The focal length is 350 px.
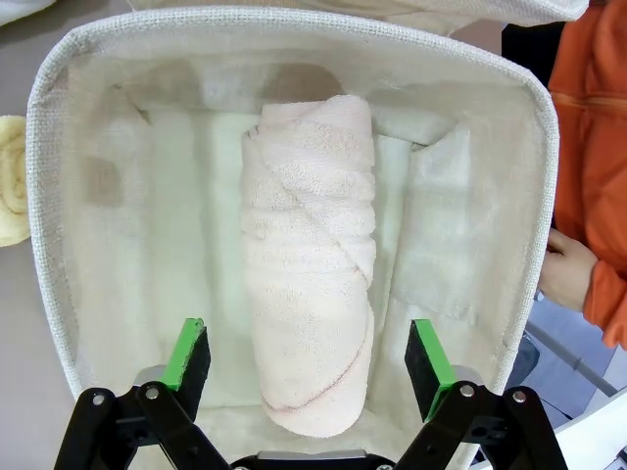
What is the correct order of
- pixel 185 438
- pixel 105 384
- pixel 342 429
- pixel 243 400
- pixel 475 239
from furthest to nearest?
1. pixel 243 400
2. pixel 342 429
3. pixel 475 239
4. pixel 105 384
5. pixel 185 438

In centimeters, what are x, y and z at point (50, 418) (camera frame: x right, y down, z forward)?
(-25.5, 17.1, 24.6)

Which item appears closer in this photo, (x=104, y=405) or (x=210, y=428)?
(x=104, y=405)

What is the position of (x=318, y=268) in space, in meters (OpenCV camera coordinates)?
(0.002, 0.013, 0.180)

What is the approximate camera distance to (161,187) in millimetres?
213

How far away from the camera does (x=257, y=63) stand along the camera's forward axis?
0.464ft

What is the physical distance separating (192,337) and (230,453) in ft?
0.540

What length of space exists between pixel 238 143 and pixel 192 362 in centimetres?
14.5

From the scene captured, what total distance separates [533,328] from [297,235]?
1662 millimetres

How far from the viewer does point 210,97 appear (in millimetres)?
185

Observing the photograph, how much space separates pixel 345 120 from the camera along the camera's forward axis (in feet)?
0.537

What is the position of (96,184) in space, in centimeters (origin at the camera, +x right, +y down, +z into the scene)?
(-10.3, -2.7, 14.6)

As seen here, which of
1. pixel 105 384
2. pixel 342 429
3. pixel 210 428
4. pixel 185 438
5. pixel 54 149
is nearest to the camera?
pixel 185 438

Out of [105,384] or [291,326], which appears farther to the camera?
[291,326]

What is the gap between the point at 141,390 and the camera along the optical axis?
96 millimetres

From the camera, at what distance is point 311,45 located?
12.4 cm

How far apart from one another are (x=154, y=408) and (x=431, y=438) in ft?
0.255

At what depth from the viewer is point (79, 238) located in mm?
131

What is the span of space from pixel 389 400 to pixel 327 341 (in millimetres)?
123

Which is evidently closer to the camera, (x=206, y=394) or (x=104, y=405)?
(x=104, y=405)

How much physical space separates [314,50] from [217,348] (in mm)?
217

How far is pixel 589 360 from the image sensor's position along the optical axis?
143.8 centimetres

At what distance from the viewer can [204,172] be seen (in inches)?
8.56
